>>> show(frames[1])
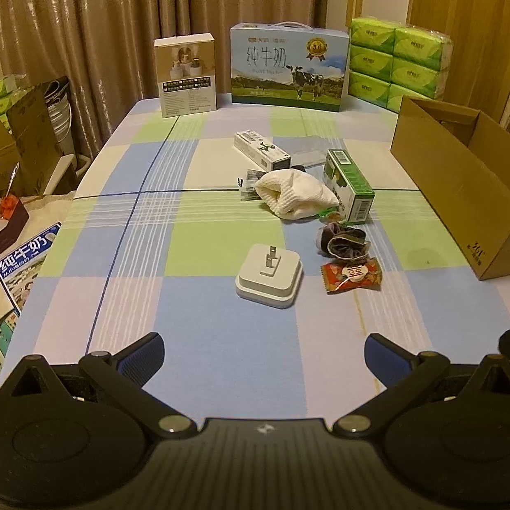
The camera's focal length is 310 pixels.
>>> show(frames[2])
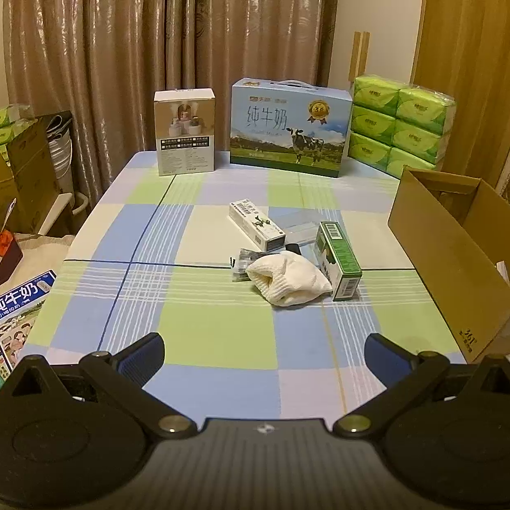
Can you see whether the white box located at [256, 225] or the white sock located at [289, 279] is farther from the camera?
the white box
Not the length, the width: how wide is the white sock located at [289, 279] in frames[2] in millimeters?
83 mm
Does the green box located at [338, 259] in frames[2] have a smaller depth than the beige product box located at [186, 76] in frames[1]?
yes
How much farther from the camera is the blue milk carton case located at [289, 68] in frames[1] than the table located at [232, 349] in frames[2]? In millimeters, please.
263 mm
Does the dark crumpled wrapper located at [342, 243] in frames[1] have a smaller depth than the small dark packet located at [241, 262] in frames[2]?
yes
